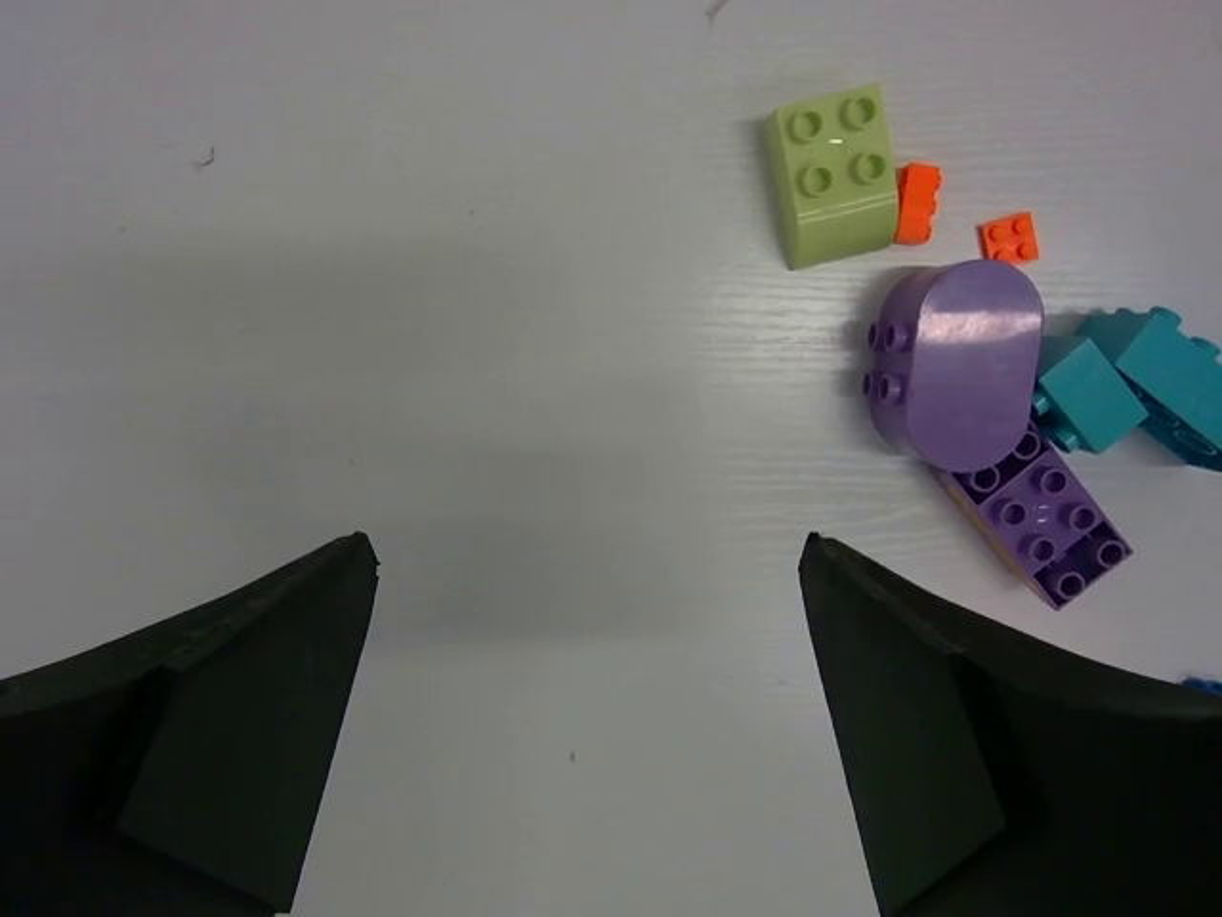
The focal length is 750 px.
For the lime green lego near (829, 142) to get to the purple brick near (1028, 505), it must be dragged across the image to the right.
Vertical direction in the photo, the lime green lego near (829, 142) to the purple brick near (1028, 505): down.
